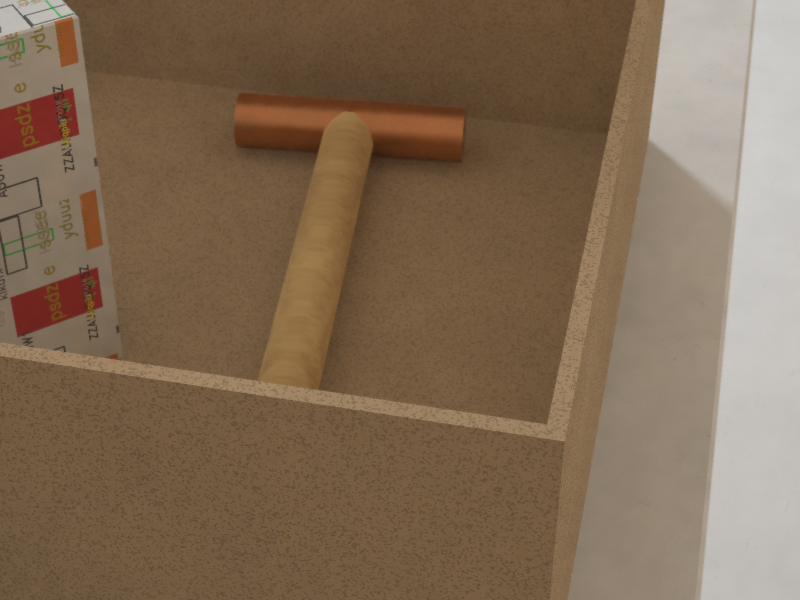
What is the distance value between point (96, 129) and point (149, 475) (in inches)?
15.71

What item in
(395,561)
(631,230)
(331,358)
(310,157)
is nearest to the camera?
(395,561)

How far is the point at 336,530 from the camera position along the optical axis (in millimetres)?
463

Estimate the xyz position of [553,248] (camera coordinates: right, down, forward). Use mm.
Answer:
(70, -23, 759)

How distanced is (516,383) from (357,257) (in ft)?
0.352

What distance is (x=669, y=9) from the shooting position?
3.065 feet

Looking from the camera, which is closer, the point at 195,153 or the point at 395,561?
the point at 395,561

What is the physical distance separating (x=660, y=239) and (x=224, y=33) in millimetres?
245

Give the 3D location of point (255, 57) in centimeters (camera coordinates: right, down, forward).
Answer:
(-7.3, -12.3, 84.7)

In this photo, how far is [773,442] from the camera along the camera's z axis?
5.242ft

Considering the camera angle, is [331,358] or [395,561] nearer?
[395,561]

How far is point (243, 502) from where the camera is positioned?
46.4 cm

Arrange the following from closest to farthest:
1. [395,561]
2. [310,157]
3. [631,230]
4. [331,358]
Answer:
1. [395,561]
2. [331,358]
3. [631,230]
4. [310,157]

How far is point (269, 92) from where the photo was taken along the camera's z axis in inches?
33.80

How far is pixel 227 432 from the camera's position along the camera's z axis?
447 millimetres

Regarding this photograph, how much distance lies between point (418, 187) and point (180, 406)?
14.41 inches

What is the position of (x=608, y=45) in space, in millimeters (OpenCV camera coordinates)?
(100, -122, 800)

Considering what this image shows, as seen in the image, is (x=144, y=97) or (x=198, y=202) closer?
(x=198, y=202)

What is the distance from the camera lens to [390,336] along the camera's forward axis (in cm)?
71.1

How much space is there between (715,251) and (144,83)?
0.308 metres

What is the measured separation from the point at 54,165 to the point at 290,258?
0.130m

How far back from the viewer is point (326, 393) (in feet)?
1.433

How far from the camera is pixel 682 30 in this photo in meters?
0.917
